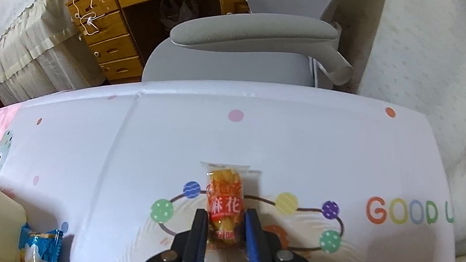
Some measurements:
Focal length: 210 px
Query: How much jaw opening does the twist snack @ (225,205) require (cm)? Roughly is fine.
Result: Something like 2 cm.
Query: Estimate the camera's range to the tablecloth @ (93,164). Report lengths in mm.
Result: Somewhere near 167 mm.
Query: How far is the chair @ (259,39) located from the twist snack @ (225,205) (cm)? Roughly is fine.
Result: About 20 cm, straight-line.
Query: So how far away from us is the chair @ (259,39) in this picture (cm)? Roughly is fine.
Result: 22 cm or so.
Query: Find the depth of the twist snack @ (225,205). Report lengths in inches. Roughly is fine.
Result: The depth is 5 in.
